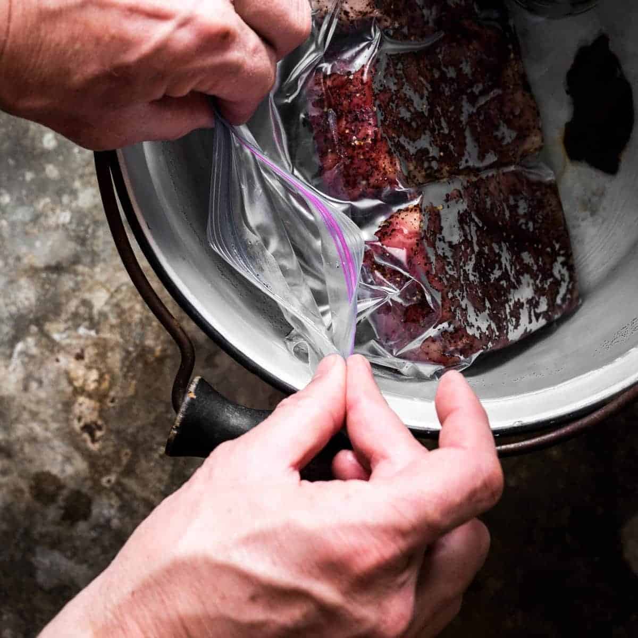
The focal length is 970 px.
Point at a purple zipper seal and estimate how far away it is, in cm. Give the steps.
Pixel: (325, 217)
Edge pixels: (238, 135), (358, 277)
Span in pixels = √((358 - 238)² + (277 - 135)²) = 186 px
Real span ≈ 9.9 cm
Depth = focal length · real span / span in pixels = 970 · 9.9 / 186 = 51.6 cm
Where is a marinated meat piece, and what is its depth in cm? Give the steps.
Pixel: (473, 269)
Edge pixels: (376, 330), (561, 213)
Span in pixels = √((561 - 376)² + (330 - 213)²) = 219 px
Real span ≈ 12.7 cm
Depth = focal length · real span / span in pixels = 970 · 12.7 / 219 = 56.3 cm
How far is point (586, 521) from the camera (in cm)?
64.4
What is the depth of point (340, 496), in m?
0.40
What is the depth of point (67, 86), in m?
0.43
